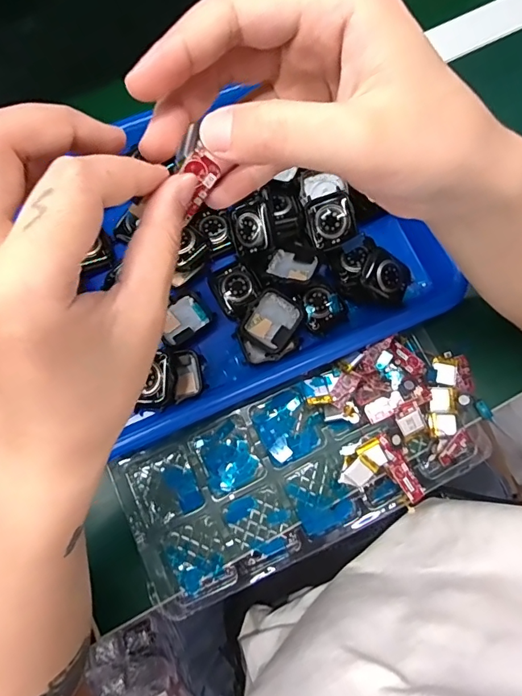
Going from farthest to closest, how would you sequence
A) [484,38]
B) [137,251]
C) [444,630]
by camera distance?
1. [484,38]
2. [444,630]
3. [137,251]

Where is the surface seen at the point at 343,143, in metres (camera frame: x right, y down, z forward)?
(0.026, -0.065, 0.143)

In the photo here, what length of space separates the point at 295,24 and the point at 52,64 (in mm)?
1057

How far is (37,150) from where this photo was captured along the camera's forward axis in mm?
135

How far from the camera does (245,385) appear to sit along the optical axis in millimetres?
338

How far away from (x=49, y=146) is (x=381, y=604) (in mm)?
327

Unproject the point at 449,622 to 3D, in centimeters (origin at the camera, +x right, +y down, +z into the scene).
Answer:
(11.3, 16.4, 26.8)

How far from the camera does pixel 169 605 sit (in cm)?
30.9

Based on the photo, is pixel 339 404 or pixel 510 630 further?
pixel 339 404

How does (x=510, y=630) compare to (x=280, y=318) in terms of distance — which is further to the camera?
(x=280, y=318)

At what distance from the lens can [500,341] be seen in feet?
1.126

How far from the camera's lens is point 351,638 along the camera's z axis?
275 mm

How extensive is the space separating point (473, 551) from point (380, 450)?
0.089 m

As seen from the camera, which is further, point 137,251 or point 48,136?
point 137,251

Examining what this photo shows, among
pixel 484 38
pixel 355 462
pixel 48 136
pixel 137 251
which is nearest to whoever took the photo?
pixel 48 136

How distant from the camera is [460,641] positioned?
0.250m

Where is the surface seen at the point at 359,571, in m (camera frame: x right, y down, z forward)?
(0.080, 0.182, 0.365)

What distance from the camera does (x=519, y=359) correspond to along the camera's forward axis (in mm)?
339

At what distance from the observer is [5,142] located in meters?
0.127

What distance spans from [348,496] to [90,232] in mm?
276

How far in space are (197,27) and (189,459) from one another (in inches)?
10.71

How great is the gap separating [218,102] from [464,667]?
295 millimetres

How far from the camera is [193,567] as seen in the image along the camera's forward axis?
0.327m
